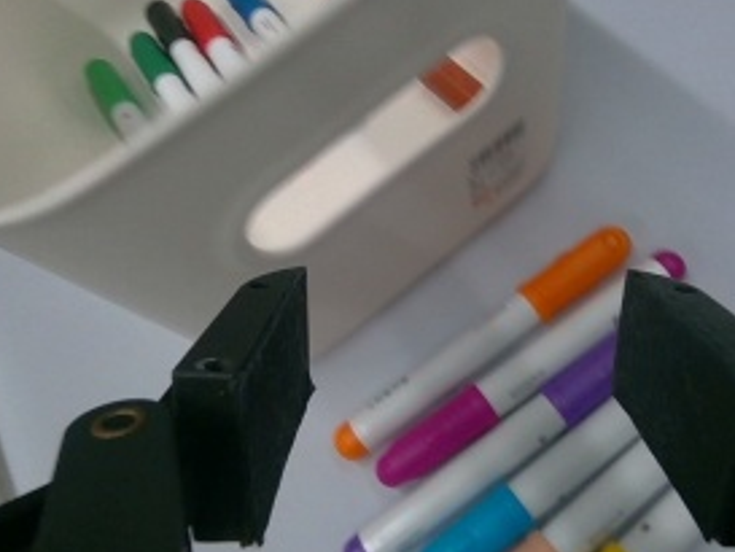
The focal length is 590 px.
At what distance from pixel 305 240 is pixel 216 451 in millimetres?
101

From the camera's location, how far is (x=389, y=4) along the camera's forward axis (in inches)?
4.71

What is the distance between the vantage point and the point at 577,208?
242 mm

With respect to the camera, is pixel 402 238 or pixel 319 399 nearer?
pixel 402 238

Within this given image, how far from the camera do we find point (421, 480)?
216 millimetres

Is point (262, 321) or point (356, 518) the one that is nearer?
point (262, 321)

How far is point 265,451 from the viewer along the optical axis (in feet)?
0.256

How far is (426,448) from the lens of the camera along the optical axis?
0.684ft

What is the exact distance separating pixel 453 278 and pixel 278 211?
0.088m

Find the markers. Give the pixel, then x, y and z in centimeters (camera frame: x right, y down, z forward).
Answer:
[510, 399], at (5.1, 4.5, 20.8)

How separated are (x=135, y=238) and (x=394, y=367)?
0.130 metres

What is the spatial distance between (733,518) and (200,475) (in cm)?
6.5

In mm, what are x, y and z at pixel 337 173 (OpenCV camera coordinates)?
(-13, -48, 273)

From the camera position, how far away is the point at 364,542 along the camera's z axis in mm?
202

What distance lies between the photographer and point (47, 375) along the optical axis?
0.280 metres

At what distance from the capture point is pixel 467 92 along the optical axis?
25.2 centimetres

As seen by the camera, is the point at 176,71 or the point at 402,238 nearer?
the point at 402,238

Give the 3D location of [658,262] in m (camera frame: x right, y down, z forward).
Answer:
(0.109, -0.005, 0.213)
